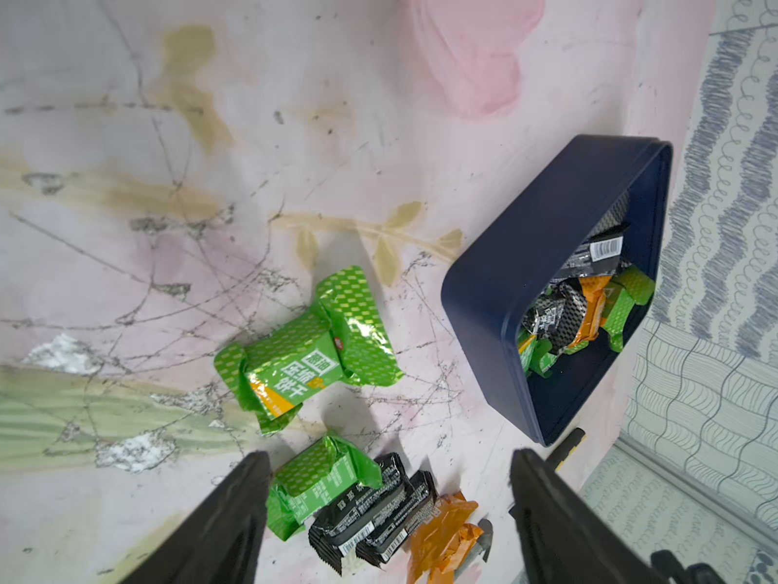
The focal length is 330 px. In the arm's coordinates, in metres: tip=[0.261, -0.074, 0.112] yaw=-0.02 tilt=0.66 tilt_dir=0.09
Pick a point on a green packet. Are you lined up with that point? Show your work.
Green packet: at (330, 345)
Going straight down, the gripper lands at: (285, 341)
Gap right in the image ≈ 0.019 m
Gap up in the image ≈ -0.007 m
Image right, in the arm's axes = (cos(yaw), sin(yaw)) = (cos(-0.02), sin(-0.02)) = (1.000, -0.020)
Image up, in the arm's axes = (-sin(yaw), cos(yaw)) = (0.020, 1.000)
Move = gap right · image right + gap up · image up = 0.019 · (1.000, -0.020) + (-0.007) · (0.020, 1.000) = (0.019, -0.007) m
Goal = tip + move = (0.261, -0.074) + (0.019, -0.007) = (0.280, -0.081) m
Length of the move = √(0.019² + (-0.007)²) = 0.02025 m
Lined up (within 0.02 m)? 0.02025 ≥ 0.02, so no
